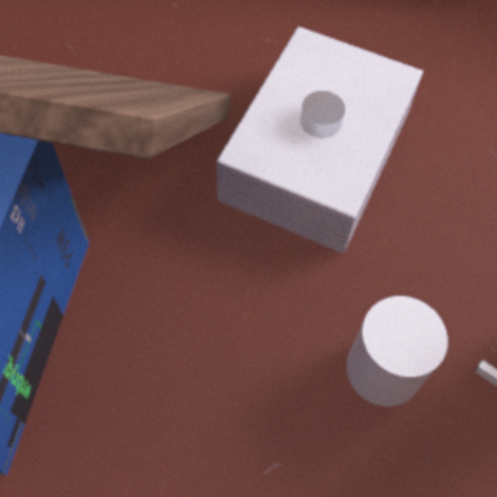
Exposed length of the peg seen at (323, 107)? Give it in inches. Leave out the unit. 0.3
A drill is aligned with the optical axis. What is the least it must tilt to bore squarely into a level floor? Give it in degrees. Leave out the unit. 27
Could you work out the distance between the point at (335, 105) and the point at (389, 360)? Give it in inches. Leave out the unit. 3.5
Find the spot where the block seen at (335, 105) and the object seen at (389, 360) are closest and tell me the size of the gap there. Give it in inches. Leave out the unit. 1.2
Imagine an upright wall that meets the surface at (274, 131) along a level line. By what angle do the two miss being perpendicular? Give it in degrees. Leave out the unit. 0
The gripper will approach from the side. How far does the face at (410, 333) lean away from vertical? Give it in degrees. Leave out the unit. 90
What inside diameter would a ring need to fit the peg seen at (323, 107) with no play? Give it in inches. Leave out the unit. 0.6
